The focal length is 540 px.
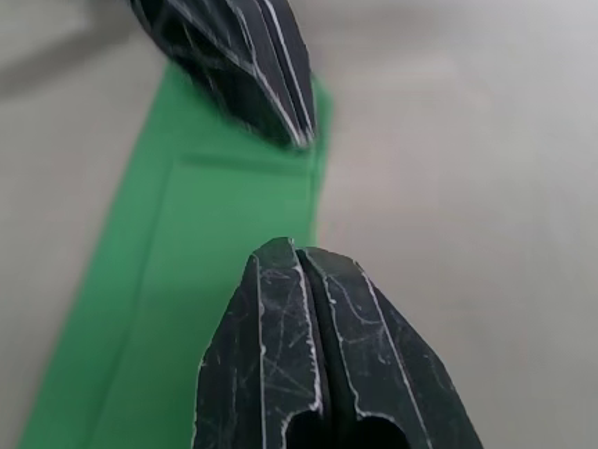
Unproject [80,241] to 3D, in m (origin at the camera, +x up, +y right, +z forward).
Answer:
(-0.003, -0.044, 0.107)

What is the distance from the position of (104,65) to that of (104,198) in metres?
0.045

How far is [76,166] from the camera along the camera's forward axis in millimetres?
118

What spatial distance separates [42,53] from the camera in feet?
0.456

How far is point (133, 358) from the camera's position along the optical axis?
0.090 m

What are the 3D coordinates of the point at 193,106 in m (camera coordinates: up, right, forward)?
(0.029, -0.026, 0.130)

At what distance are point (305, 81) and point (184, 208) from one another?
4.0 centimetres

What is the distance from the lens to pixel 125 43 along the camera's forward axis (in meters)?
0.143

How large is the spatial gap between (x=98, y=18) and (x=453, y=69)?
99mm

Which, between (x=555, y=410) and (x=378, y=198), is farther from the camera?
(x=378, y=198)

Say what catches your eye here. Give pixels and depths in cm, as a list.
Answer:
- layered strip (193, 269): 10.2 cm

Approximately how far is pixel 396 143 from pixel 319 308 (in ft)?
0.211

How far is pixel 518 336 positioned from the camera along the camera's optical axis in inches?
3.92

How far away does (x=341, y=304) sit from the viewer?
7.3 cm

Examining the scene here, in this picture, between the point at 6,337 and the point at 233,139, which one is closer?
the point at 6,337

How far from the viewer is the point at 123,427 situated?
0.084m

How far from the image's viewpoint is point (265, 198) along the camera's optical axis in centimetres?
11.7

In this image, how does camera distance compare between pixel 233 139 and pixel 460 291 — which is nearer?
pixel 460 291
